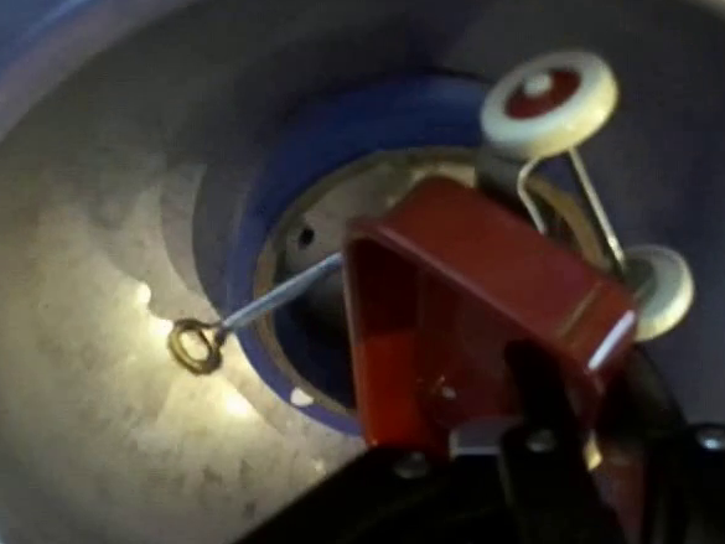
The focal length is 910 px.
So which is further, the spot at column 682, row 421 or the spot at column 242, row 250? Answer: The spot at column 242, row 250.
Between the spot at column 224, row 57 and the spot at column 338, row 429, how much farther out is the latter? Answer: Around 1.5 inches.
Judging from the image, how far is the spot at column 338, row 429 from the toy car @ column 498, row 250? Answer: Around 4.1 inches.
